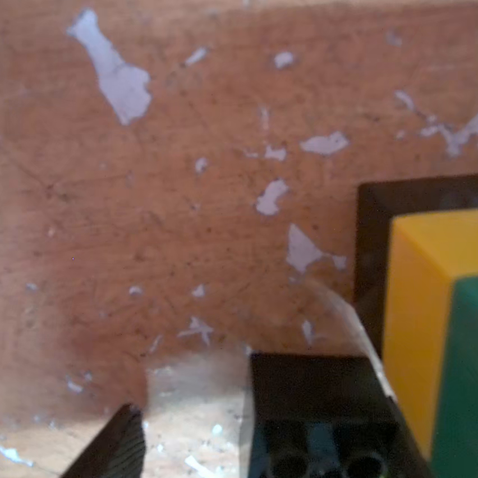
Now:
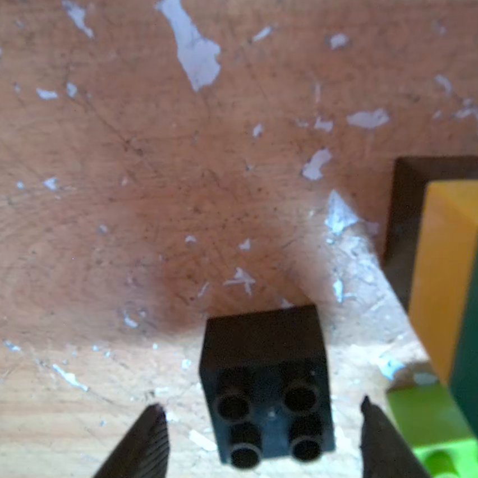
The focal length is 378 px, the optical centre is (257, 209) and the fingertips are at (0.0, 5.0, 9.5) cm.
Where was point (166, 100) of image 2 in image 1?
[91, 137]
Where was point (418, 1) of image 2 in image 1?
[370, 11]
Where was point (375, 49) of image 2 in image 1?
[326, 66]
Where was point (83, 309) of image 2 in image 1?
[17, 378]
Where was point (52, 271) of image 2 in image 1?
out of view
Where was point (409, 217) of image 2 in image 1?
[378, 248]
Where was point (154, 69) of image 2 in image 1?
[73, 102]
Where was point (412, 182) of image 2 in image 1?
[377, 215]
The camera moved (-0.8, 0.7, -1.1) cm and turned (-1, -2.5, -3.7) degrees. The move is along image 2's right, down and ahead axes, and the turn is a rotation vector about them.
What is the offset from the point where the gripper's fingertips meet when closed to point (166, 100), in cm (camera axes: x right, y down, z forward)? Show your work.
Same point in image 1: (91, 137)
Lens distortion: small
Corrected for the turn = (91, 137) rotated by (1, 2.5, 3.7) degrees = (115, 122)
Parallax in x = 115 - 166 = -51 px
Pixels from centre = 115 - 257 = -142 px
Depth = (focal length * move right - pixels from centre * move ahead) / parallax = (378 * (-0.8) - (-142) * (-1.1)) / (-51) = (-302.4 - 156.2) / (-51) = -458.6 / (-51) = 9.0 cm
Right of the camera ≈ -2.2 cm
Down from the camera ≈ -2.4 cm
From the fingertips = (right, down, depth) - fingertips = (-2.2, -2.4, 9.0) - (0.0, 5.0, 9.5) = (-2.2, -7.4, -0.5) cm
Would the fingertips close on that exact spot? no
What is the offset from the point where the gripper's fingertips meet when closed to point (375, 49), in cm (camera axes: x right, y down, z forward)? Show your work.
Same point in image 1: (326, 66)
Lens distortion: small
Corrected for the turn = (326, 66) rotated by (1, 2.5, 3.7) degrees = (353, 62)
Parallax in x = 353 - 375 = -22 px
Pixels from centre = 353 - 257 = 96 px
Depth = (focal length * move right - pixels from centre * move ahead) / parallax = (378 * (-0.8) - 96 * (-1.1)) / (-22) = (-302.4 - (-105.6)) / (-22) = -196.8 / (-22) = 8.9 cm
Right of the camera ≈ 2.8 cm
Down from the camera ≈ -3.5 cm
From the fingertips = (right, down, depth) - fingertips = (2.8, -3.5, 8.9) - (0.0, 5.0, 9.5) = (2.8, -8.5, -0.6) cm
Would the fingertips close on that exact spot? no
